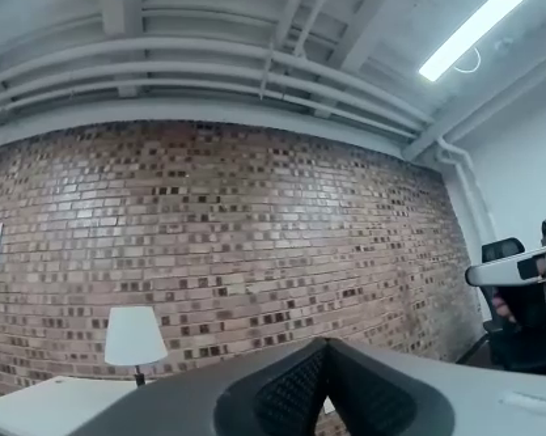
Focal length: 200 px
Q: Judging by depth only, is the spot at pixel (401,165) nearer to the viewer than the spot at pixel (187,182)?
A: No.
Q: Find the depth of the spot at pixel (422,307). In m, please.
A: 1.23
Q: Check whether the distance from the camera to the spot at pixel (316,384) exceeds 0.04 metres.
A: Yes.
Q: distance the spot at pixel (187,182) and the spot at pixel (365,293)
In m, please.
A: 1.38
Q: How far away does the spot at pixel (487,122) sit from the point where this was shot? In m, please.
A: 1.40
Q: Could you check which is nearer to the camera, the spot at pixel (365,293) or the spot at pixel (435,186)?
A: spot at pixel (365,293)
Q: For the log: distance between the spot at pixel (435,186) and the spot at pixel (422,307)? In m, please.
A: 1.59
